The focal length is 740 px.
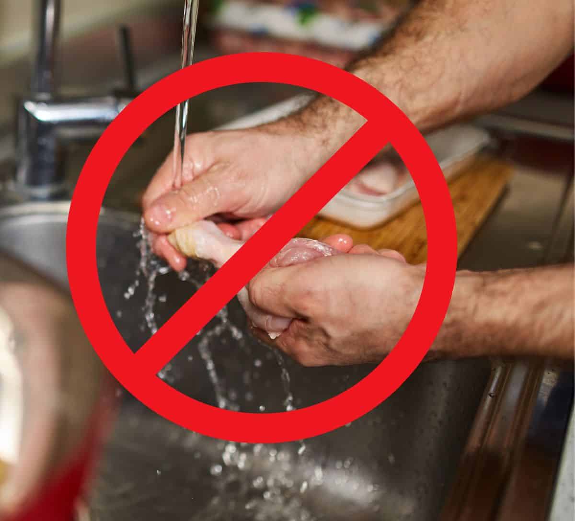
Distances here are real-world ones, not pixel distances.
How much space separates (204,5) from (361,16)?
0.91 ft

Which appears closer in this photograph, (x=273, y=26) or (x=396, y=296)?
(x=396, y=296)

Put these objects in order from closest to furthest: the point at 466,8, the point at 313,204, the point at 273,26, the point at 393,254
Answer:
the point at 313,204, the point at 393,254, the point at 466,8, the point at 273,26

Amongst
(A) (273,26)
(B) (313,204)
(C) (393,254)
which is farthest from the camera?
(A) (273,26)

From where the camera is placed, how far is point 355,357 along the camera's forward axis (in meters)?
0.52

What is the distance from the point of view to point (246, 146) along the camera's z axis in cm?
67

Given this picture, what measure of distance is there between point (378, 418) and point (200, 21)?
86 cm

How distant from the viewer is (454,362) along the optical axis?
2.12 feet

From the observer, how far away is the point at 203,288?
0.45 m

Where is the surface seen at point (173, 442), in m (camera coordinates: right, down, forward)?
(-0.13, 0.20, 0.82)

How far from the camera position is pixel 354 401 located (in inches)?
19.1

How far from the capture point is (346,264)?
0.48 metres

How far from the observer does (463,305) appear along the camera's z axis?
0.50 meters

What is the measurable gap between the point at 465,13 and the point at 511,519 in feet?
1.68

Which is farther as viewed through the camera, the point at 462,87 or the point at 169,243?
the point at 462,87

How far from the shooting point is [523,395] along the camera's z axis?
592mm

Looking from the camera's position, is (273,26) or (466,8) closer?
(466,8)

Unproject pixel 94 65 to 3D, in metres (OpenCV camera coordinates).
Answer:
(-0.29, -0.29, 1.11)

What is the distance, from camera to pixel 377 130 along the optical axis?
19.2 inches

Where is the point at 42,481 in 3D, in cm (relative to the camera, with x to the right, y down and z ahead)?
(-14, 13, 43)

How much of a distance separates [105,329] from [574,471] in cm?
34

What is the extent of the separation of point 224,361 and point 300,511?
0.59ft

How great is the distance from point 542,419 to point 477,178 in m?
0.41
